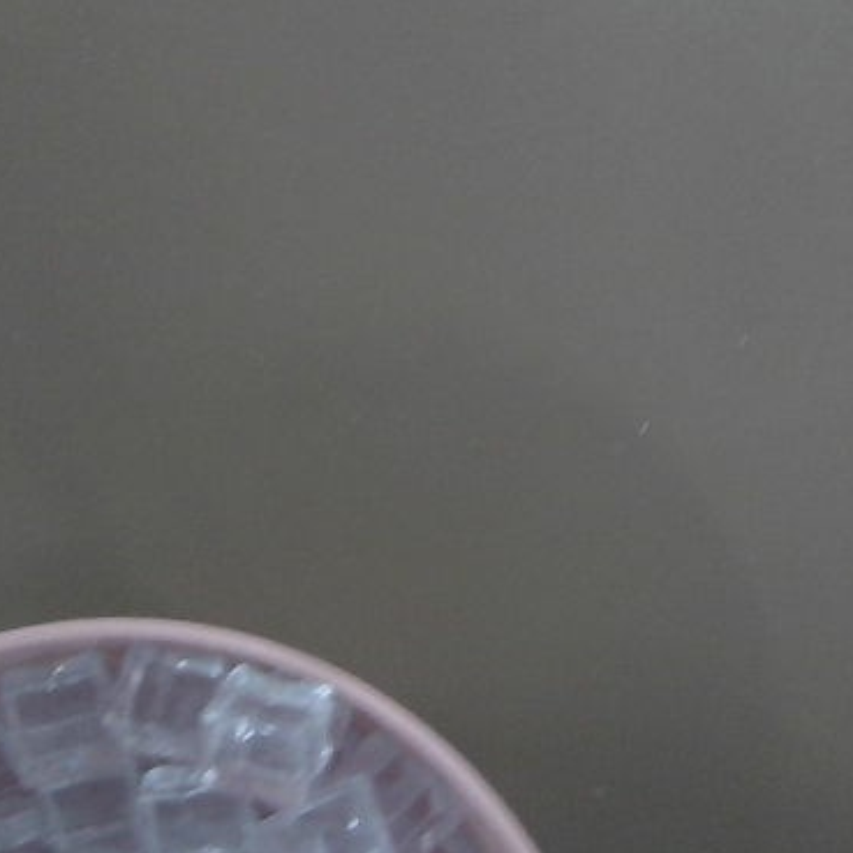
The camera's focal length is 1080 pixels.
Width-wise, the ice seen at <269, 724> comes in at 29 millimetres.
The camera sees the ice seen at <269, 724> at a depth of 232 millimetres.
